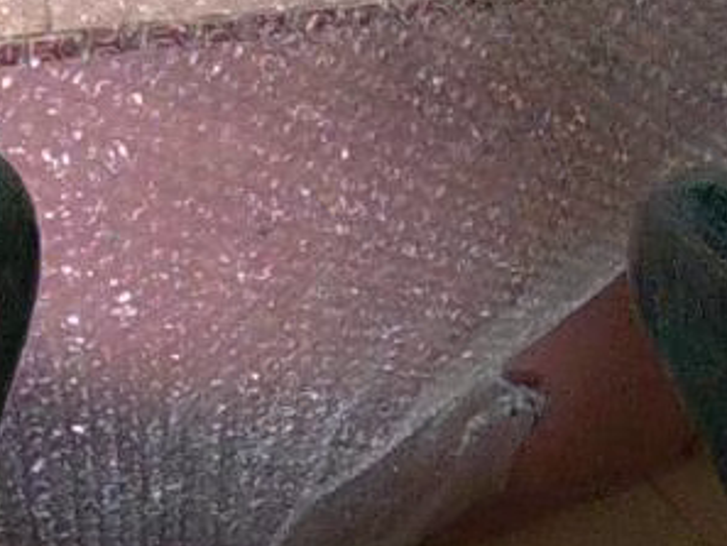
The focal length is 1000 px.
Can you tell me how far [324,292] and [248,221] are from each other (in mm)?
61

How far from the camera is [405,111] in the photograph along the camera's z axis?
397mm

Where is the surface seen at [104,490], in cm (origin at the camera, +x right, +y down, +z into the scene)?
(-11.3, 9.4, 43.2)

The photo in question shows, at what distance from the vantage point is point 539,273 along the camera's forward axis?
50.7 centimetres

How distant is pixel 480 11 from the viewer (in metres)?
0.38

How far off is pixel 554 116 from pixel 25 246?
0.37 metres

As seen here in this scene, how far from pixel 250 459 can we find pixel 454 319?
119 mm

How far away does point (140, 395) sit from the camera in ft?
1.35

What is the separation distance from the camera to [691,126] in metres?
0.48

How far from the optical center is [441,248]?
45.9cm

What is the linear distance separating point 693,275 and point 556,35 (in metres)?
0.34

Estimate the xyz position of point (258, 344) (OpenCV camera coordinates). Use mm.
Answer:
(-46, 30, 431)

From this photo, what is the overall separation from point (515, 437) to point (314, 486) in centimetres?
29.3

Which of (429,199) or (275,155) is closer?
(275,155)

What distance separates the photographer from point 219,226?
0.38 metres

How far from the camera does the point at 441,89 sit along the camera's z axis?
40.0 centimetres

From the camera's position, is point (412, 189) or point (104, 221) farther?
point (412, 189)

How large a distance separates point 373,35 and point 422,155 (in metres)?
0.07

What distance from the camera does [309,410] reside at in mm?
478

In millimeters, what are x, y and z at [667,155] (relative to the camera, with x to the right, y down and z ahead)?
(147, -58, 490)

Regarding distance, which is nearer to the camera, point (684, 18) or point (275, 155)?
point (275, 155)
